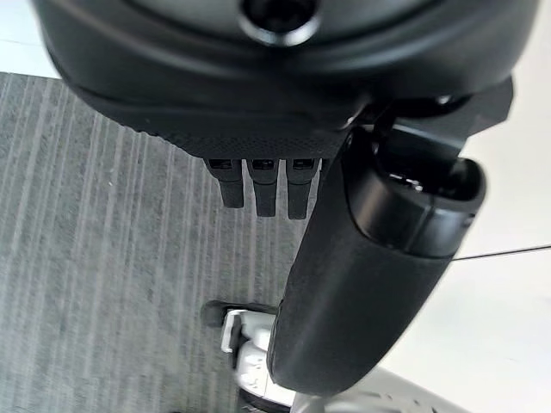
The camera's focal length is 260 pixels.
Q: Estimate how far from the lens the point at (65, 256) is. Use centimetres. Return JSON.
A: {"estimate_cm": 50.5}
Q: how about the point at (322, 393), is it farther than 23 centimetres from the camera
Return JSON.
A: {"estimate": false}
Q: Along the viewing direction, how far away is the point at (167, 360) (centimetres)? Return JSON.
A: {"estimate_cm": 52.2}
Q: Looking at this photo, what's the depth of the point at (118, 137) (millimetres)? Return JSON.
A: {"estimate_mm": 554}
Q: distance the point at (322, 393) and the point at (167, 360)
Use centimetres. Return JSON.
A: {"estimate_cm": 54.2}
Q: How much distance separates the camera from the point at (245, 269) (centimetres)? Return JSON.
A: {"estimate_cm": 56.6}
